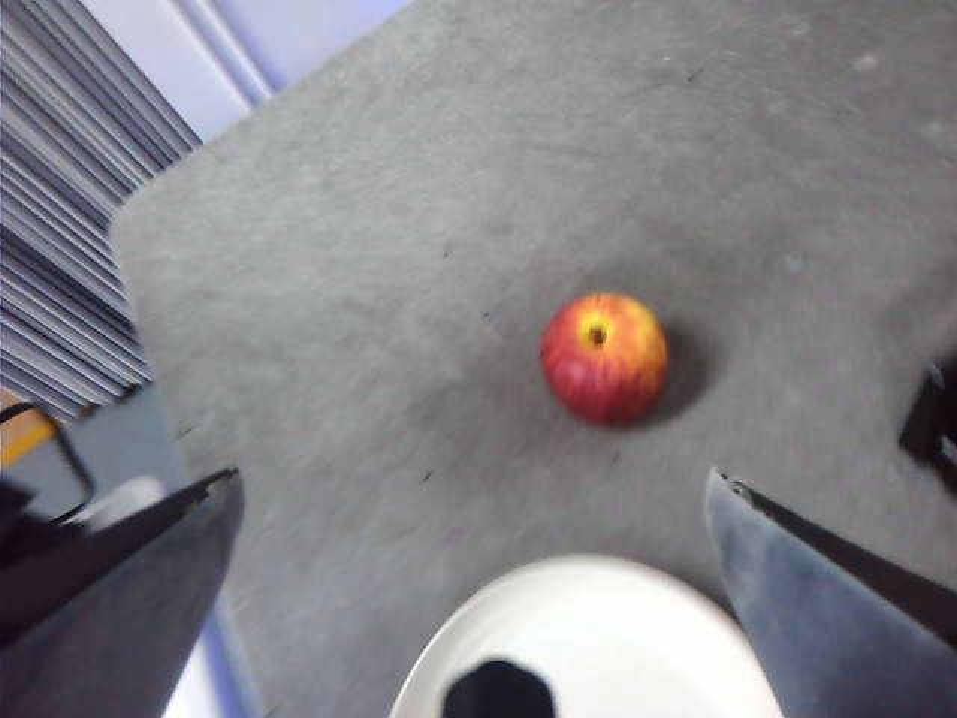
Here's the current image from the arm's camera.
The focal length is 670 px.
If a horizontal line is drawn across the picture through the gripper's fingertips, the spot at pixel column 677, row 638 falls below it.
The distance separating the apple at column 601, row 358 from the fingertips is 9 in.
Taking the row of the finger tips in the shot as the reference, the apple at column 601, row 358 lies above it.
